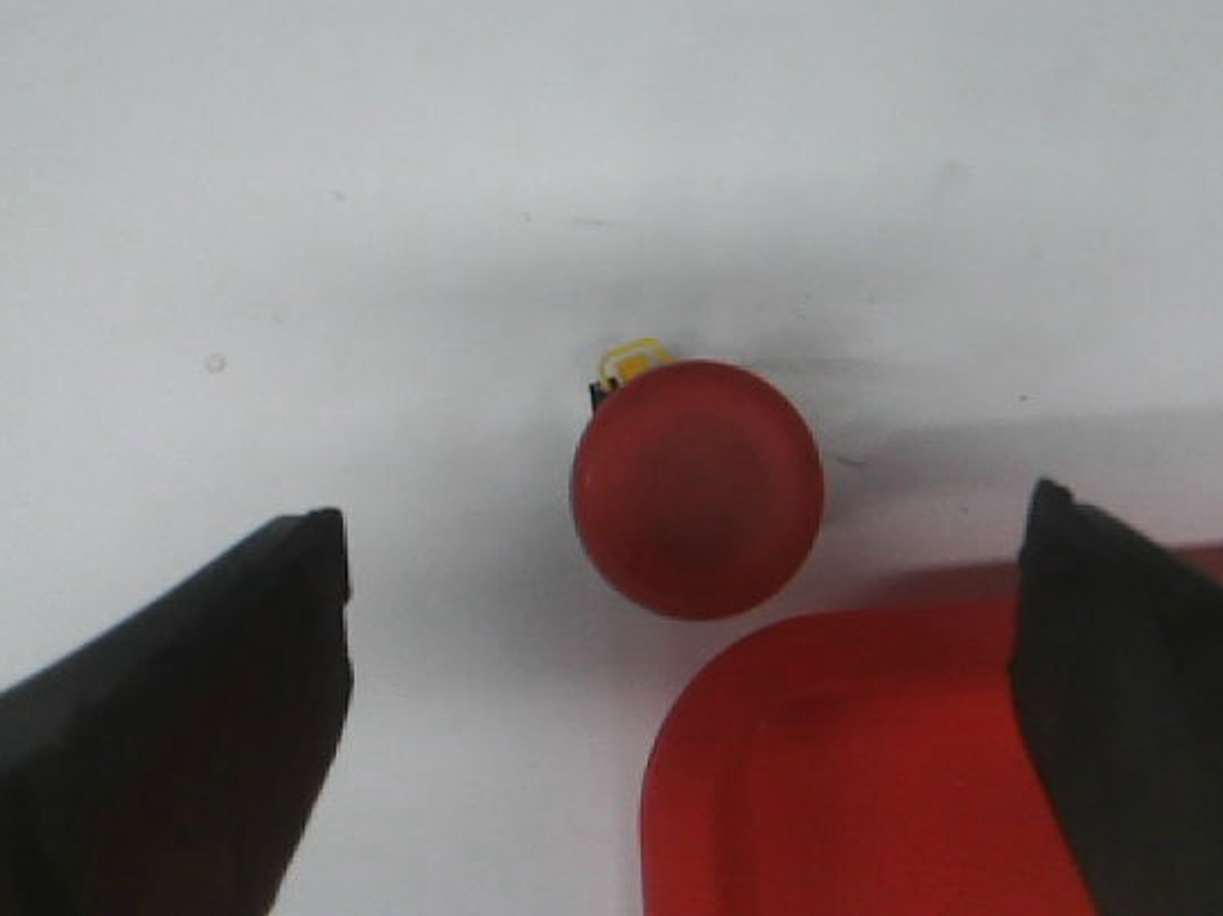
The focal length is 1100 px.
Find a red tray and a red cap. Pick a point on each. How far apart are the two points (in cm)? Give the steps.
Red tray: at (905, 768), depth ≈ 24.1 cm
Red cap: at (700, 488), depth ≈ 17.1 cm
Difference across the image ≈ 8.4 cm
Depth difference = 24.1 - 17.1 = 7.0 cm
Straight-line distance = √(difference across the image² + depth difference²) = √(8.4² + 7.0²) = 10.9 cm
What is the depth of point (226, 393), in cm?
24.0
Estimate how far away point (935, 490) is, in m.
0.249
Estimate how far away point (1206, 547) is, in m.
0.250
